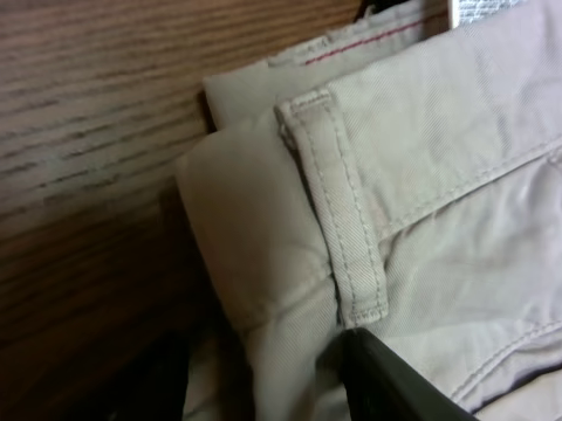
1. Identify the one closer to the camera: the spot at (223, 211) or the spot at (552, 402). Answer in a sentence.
Comparing the spot at (223, 211) and the spot at (552, 402), the smaller distance from the camera belongs to the spot at (223, 211).
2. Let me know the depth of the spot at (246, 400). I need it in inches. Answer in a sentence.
The camera depth at the spot at (246, 400) is 4.5 inches.
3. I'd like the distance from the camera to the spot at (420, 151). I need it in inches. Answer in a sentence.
The camera sees the spot at (420, 151) at a depth of 3.9 inches.
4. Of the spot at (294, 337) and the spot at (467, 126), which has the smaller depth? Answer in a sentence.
Out of the spot at (294, 337) and the spot at (467, 126), closest to the camera is the spot at (294, 337).
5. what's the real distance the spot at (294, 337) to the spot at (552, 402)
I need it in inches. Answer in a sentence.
From the spot at (294, 337) to the spot at (552, 402) it is 3.9 inches.
